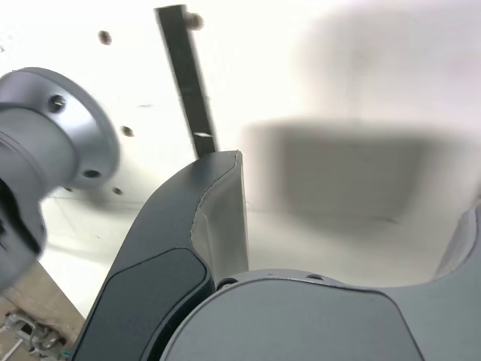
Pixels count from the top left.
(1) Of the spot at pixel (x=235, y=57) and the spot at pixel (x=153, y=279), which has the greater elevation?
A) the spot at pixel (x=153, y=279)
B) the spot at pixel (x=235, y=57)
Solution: A
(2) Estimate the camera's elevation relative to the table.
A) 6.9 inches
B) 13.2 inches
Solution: A
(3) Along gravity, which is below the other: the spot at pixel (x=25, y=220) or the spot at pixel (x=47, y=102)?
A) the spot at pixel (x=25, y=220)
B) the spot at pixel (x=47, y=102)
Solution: B
